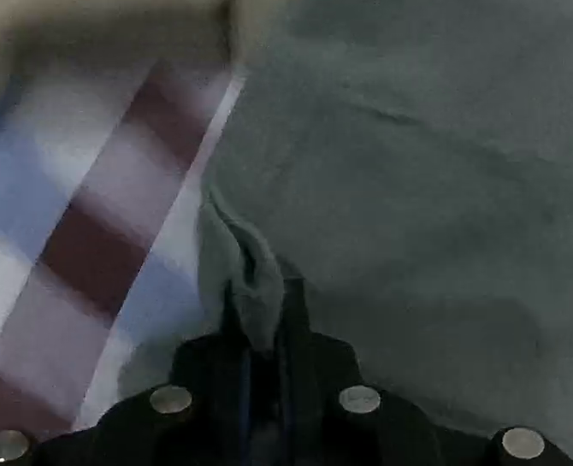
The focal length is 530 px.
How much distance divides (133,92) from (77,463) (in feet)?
0.31

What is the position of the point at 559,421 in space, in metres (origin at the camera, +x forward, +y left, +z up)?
(0.158, -0.095, -0.068)

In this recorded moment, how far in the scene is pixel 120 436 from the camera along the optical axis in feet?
0.24

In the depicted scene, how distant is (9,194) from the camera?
0.335ft

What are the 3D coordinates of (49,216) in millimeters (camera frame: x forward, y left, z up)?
(107, 52, 2)

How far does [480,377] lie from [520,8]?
111 millimetres

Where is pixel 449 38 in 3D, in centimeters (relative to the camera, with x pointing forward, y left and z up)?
(13.4, -4.6, 5.3)

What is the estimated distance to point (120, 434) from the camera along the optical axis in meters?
0.07

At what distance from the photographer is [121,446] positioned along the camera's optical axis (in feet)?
0.23

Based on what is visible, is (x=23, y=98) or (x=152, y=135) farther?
(x=152, y=135)

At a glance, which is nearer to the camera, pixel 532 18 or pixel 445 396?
pixel 445 396

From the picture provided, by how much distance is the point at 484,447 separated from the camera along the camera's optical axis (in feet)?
0.24

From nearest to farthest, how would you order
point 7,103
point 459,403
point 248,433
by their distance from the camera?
point 248,433
point 7,103
point 459,403

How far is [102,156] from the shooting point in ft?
0.39

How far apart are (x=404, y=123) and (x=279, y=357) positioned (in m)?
0.07

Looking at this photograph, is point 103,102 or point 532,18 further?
point 532,18

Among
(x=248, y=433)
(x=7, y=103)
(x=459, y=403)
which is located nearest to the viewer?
(x=248, y=433)

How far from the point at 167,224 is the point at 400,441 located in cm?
7.9

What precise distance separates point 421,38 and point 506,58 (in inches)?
1.24

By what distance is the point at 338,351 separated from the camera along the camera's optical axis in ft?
0.31

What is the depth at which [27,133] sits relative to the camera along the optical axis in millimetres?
108

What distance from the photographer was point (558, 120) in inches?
5.96
